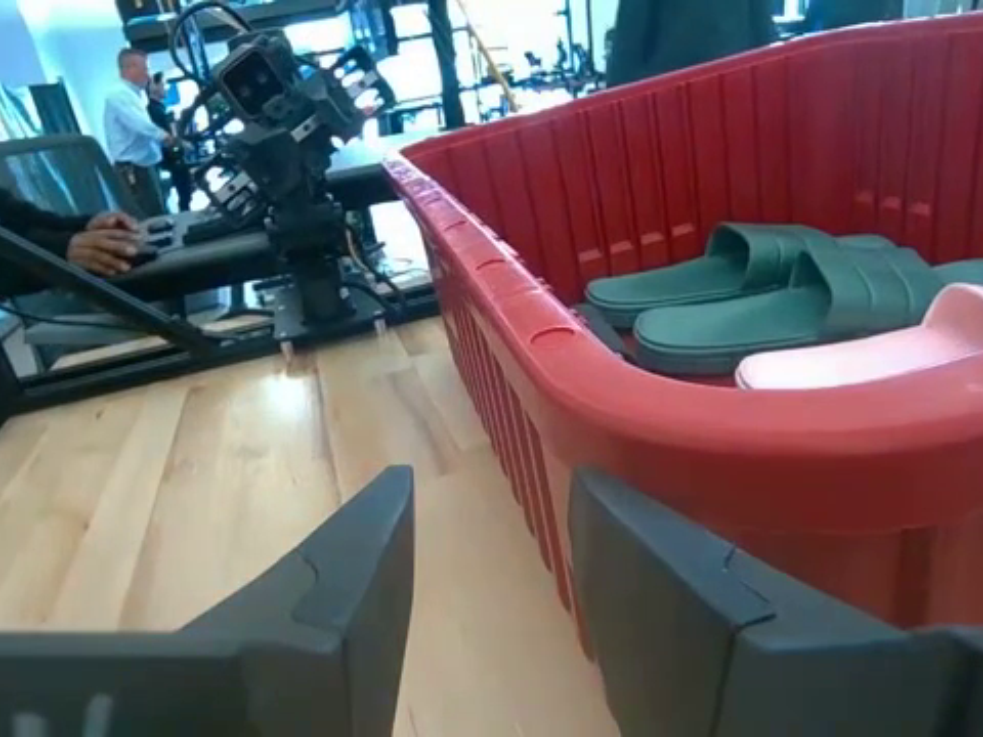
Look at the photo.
[request] Need the left-right offset of the pink slide near [981, 318] wrt the fingertips.
a. right by 30 cm
b. left by 30 cm
[reply] a. right by 30 cm
[request] Distance from the jaw tips to the pink slide near [981, 318] along the approach axis?
a. 27 cm
b. 13 cm
[reply] a. 27 cm
